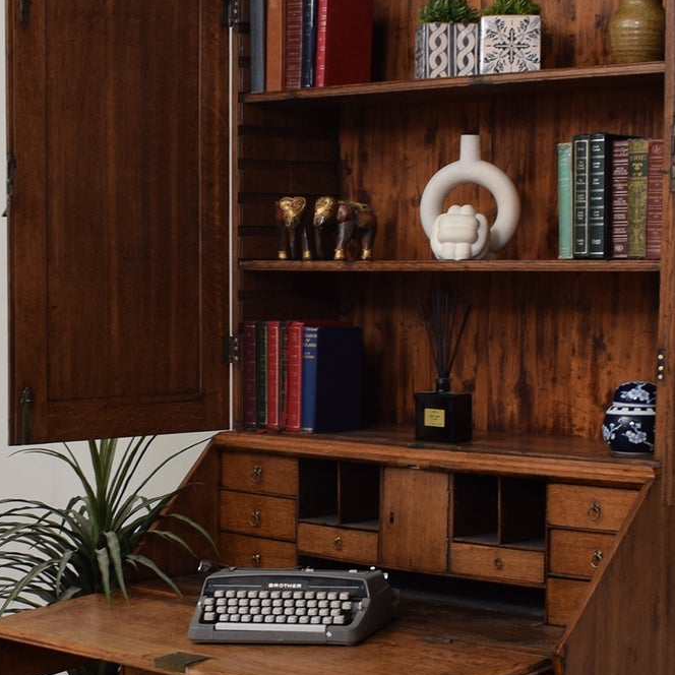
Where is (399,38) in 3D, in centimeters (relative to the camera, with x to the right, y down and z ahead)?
(13, -61, 372)

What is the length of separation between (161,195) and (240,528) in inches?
26.8

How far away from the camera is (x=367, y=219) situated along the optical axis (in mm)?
3663

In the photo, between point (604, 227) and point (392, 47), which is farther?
point (392, 47)

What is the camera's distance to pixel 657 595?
2.93 meters

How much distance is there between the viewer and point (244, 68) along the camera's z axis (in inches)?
143

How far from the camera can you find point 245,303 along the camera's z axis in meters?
3.67

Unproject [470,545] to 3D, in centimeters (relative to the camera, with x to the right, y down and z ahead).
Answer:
(24, 38, 320)

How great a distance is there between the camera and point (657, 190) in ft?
10.3

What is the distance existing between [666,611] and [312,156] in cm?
132

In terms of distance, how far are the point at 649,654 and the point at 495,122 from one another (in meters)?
1.16

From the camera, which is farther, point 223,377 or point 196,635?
point 223,377

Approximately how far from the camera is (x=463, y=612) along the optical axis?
322 centimetres

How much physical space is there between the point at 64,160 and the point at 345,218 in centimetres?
61

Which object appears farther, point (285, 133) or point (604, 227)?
point (285, 133)

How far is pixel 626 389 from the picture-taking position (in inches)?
124

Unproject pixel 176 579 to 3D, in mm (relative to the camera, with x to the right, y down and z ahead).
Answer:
(-320, 481, 3514)

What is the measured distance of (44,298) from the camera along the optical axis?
10.9 feet

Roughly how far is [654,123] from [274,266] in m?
0.80

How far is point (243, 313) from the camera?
3.67 meters

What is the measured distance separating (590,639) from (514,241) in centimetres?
98
